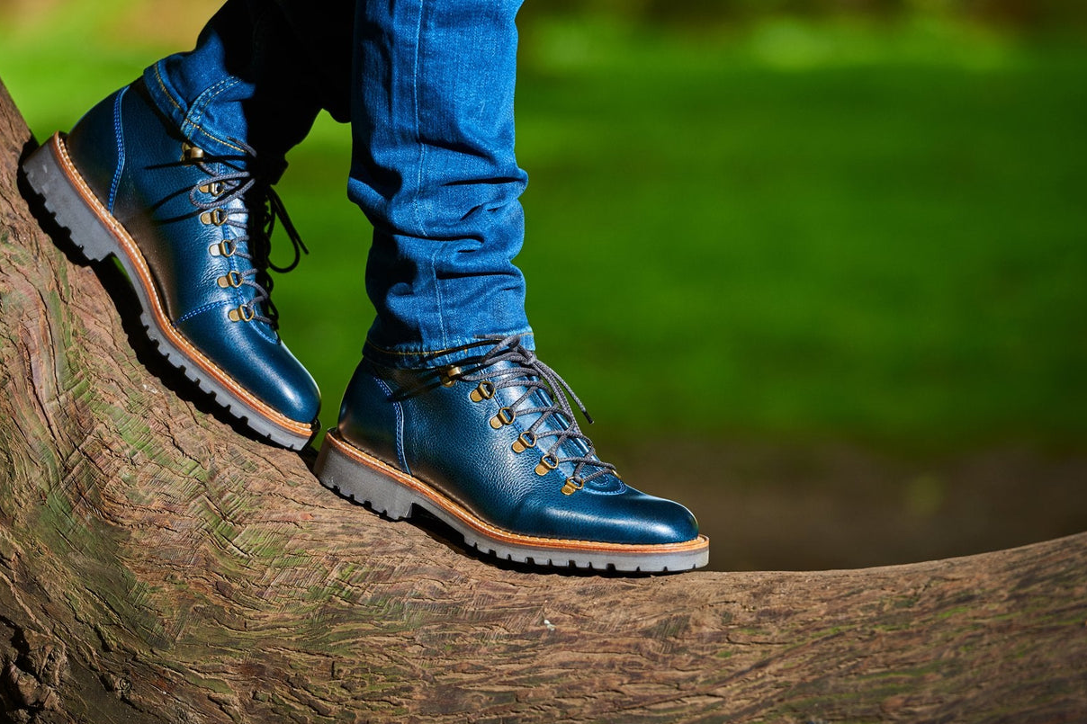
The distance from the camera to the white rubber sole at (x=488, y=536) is 1.30 m.
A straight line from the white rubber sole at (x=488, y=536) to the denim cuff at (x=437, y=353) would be 0.14 m long.
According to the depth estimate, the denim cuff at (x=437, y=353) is 1.31 m from the camera.
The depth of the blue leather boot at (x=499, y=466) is 1.30 m.
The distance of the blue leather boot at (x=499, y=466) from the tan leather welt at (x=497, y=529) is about 0.05 m.
